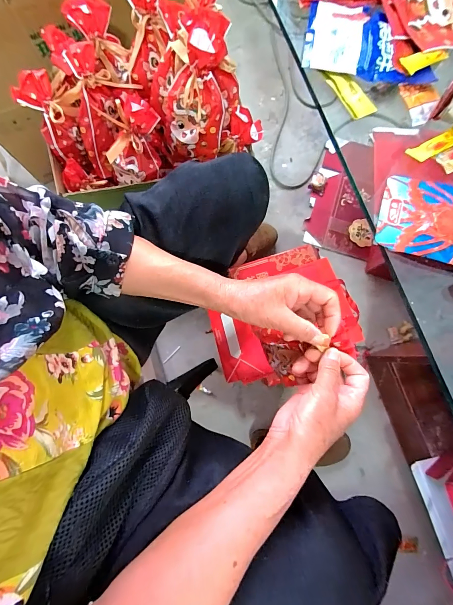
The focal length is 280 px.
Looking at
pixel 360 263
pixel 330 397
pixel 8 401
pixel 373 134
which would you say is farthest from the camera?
pixel 360 263

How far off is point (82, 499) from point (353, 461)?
701 millimetres

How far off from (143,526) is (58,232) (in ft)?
1.002

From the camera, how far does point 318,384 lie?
0.292 m

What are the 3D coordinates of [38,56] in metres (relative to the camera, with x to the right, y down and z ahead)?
(-0.375, -0.489, 0.549)

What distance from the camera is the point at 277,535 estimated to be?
284 millimetres

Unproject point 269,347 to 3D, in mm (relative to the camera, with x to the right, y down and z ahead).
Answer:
(74, 77, 481)

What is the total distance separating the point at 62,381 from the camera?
0.918ft

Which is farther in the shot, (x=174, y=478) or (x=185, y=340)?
(x=185, y=340)

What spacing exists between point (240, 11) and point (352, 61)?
100.1 cm

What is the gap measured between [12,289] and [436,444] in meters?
0.832

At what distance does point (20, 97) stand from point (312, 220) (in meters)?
0.719

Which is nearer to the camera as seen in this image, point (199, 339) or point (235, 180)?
point (235, 180)

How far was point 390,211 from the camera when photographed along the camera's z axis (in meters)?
0.343

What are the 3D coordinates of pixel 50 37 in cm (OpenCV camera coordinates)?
(-30.8, -46.3, 48.1)

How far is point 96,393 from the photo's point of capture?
0.313 metres

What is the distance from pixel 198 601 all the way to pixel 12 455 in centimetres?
18.1

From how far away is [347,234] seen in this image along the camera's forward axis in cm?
85.3

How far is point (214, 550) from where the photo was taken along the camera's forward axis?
234 mm

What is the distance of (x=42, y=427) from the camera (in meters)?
0.239

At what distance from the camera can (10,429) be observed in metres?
0.214

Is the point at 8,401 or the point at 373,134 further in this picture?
the point at 373,134

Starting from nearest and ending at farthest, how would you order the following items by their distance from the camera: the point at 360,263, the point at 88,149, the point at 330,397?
the point at 330,397 < the point at 88,149 < the point at 360,263
